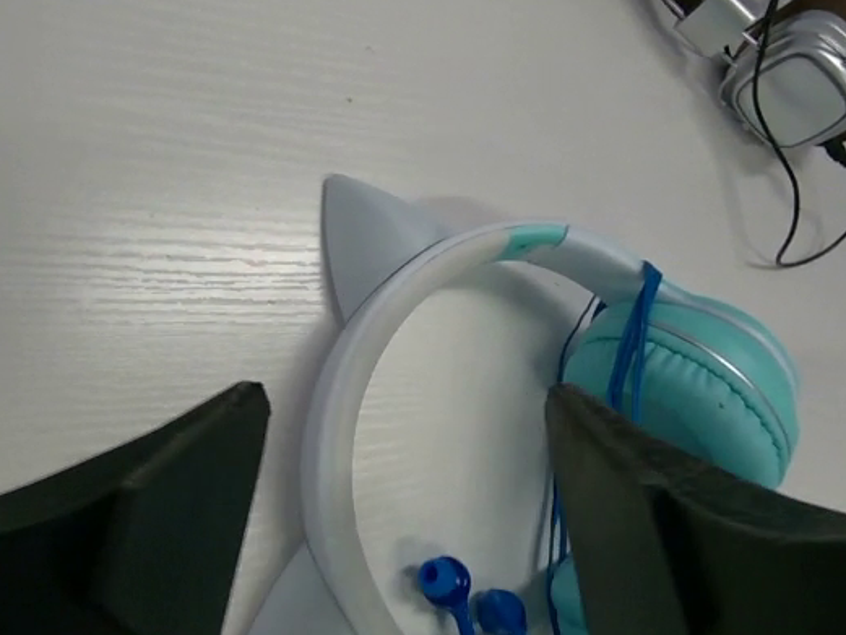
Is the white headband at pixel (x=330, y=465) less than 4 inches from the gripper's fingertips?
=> yes
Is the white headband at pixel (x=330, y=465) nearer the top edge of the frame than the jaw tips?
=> no
